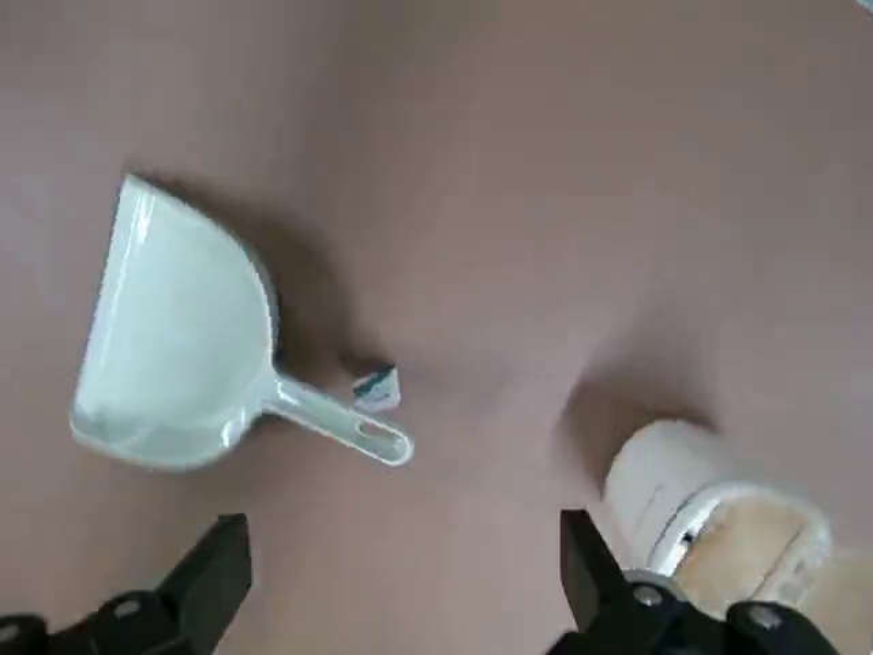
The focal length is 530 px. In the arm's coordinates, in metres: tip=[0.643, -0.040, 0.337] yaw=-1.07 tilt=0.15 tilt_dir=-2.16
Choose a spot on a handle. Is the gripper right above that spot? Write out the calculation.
Handle: pixel (298, 403)
Where the gripper would land: (403, 301)
Offset right in the image ≈ -0.090 m
Offset up in the image ≈ -0.074 m
Image right, in the arm's axes = (cos(yaw), sin(yaw)) = (cos(-1.07), sin(-1.07)) = (0.480, -0.877)
Image up, in the arm's axes = (-sin(yaw), cos(yaw)) = (0.877, 0.480)
Move = offset right × image right + offset up × image up = -0.090 × (0.480, -0.877) + (-0.074) × (0.877, 0.480) = (-0.108, 0.043) m
New position = tip + move = (0.643, -0.040) + (-0.108, 0.043) = (0.535, 0.003) m
Distance to move = √((-0.108)² + 0.043²) = 0.116 m
Lined up (within 0.02 m)? 0.116 ≥ 0.02, so no
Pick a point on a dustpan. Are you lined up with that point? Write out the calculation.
Dustpan: pixel (178, 378)
Where the gripper would land: (403, 301)
Offset right in the image ≈ -0.205 m
Offset up in the image ≈ -0.066 m
Image right, in the arm's axes = (cos(yaw), sin(yaw)) = (cos(-1.07), sin(-1.07)) = (0.480, -0.877)
Image up, in the arm's axes = (-sin(yaw), cos(yaw)) = (0.877, 0.480)
Move = offset right × image right + offset up × image up = -0.205 × (0.480, -0.877) + (-0.066) × (0.877, 0.480) = (-0.156, 0.148) m
New position = tip + move = (0.643, -0.040) + (-0.156, 0.148) = (0.487, 0.108) m
Distance to move = √((-0.156)² + 0.148²) = 0.215 m
Lined up (within 0.02 m)? 0.215 ≥ 0.02, so no
